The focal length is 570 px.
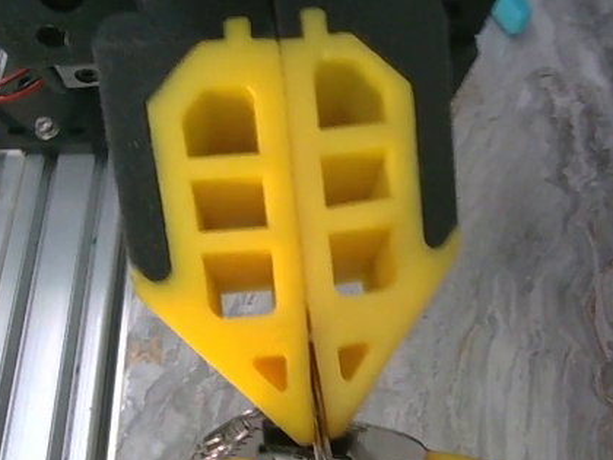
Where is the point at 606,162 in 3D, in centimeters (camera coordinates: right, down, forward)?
(19.7, -4.4, 36.7)

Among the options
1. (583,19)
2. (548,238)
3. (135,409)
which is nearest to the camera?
(135,409)

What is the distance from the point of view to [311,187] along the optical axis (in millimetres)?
87

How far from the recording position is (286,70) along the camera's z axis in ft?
0.281

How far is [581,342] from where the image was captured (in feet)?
0.999

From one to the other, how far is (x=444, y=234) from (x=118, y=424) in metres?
0.240

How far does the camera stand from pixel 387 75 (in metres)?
0.088

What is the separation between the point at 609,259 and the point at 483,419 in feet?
0.428

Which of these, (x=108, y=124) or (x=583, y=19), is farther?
(x=583, y=19)

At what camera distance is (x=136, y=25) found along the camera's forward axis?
86 millimetres

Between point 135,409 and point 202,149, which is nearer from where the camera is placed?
point 202,149

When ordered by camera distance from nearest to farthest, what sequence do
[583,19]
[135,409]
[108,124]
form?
[108,124] < [135,409] < [583,19]

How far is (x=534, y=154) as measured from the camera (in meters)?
0.368

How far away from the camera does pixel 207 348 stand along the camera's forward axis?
0.285 ft

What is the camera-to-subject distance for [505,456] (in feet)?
0.898

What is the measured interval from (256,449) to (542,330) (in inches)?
9.80

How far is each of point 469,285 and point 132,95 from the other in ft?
0.881

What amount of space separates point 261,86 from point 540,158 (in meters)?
0.324

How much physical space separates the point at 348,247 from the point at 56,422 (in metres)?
0.245

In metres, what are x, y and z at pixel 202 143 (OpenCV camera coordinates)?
(-0.016, -0.013, 0.092)

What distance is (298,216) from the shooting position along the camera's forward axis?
8.7 cm

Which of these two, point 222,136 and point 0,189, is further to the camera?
point 0,189

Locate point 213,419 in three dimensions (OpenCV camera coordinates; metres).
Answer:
(-0.046, 0.094, 0.280)
